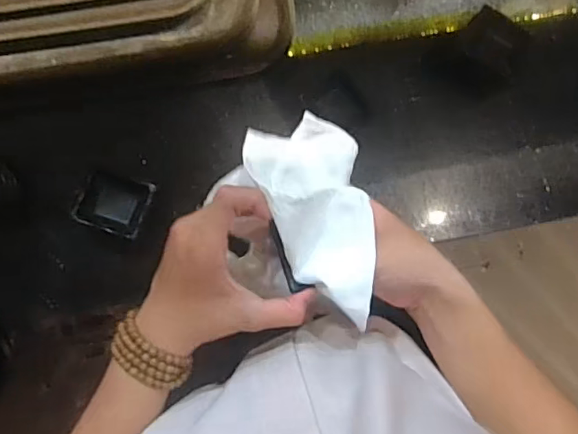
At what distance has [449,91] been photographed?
605 millimetres

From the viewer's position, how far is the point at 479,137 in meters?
0.617

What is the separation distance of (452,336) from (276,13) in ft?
1.421

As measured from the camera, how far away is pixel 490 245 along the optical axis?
4.841 ft

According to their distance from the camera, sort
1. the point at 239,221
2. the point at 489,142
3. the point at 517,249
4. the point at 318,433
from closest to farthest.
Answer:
the point at 318,433, the point at 239,221, the point at 489,142, the point at 517,249

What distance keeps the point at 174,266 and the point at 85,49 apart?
337mm

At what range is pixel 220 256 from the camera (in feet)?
1.191

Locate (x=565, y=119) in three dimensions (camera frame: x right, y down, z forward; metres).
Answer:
(0.357, -0.126, 0.638)

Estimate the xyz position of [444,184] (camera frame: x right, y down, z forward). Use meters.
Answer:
(0.196, -0.040, 0.628)

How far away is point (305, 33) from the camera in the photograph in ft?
2.024

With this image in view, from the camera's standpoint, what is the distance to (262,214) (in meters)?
0.371

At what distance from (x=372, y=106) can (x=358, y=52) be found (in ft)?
0.213

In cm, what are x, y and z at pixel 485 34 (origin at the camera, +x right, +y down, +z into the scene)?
(22.3, -20.7, 56.3)

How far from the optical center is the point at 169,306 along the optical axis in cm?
38.5

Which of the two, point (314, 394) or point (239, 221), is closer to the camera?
point (314, 394)

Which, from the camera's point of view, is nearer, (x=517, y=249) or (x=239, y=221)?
(x=239, y=221)

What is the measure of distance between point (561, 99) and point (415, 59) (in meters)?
0.205

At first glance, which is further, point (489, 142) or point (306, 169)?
point (489, 142)

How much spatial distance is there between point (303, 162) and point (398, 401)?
0.637ft

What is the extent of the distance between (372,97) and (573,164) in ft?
0.927

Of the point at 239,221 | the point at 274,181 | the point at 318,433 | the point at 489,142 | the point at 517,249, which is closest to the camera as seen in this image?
the point at 318,433

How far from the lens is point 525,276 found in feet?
4.873

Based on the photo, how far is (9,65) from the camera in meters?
0.575
